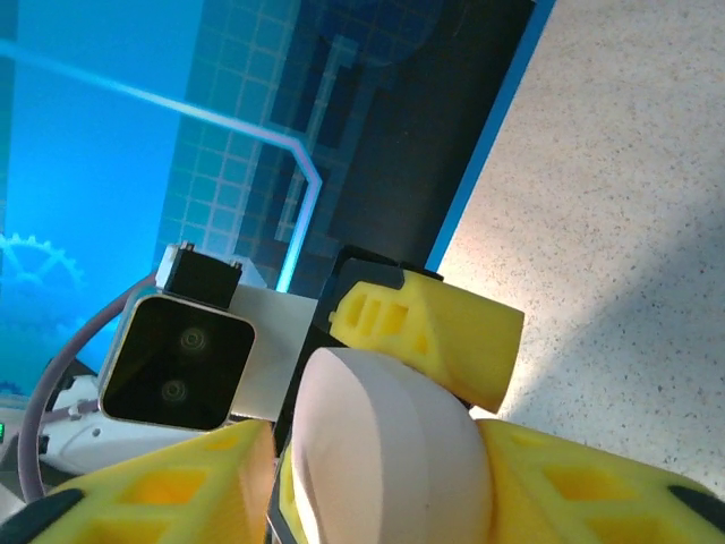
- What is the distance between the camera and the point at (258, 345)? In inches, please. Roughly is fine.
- Roughly 7 in
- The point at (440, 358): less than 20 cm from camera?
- Yes
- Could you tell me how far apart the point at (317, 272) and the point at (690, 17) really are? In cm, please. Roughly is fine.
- Roughly 53 cm
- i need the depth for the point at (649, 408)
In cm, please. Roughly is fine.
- Roughly 31 cm
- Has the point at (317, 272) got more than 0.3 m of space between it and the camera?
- Yes
